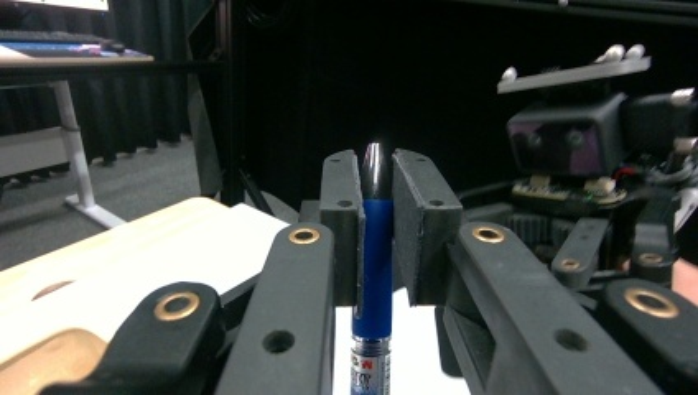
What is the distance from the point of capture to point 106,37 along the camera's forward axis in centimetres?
182.5

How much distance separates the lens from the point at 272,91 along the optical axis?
1267 mm

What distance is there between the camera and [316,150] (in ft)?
4.007

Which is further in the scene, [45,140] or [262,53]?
[45,140]

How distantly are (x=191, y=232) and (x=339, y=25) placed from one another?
2.687ft

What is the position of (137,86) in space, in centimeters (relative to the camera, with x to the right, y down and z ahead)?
(-121.6, -64.2, 203.9)

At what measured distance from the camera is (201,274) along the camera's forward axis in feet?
1.322

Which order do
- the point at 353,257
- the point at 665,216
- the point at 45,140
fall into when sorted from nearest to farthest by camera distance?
the point at 353,257 < the point at 665,216 < the point at 45,140

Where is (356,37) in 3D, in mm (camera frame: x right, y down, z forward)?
(21, -464, 1027)

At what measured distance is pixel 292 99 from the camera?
4.015 feet

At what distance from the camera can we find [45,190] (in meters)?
1.732

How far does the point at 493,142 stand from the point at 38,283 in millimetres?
890

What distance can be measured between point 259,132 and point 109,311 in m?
1.085

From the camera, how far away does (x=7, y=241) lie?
137.0 cm

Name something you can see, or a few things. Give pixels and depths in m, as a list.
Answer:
- blue pen (376, 239): 0.096 m

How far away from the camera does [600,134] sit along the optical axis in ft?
0.500

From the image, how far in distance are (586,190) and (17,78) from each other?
1.142 m

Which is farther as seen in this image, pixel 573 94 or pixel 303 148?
pixel 303 148
